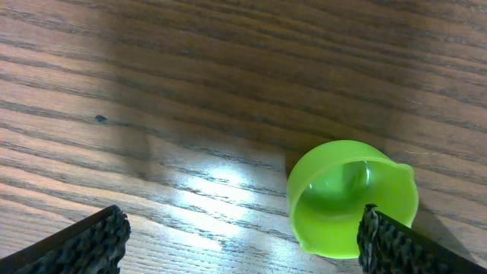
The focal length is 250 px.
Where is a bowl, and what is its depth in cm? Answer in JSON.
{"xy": [345, 177], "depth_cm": 11.0}
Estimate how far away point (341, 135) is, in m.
0.108
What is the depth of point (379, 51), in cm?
9.8
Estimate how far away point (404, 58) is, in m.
0.098
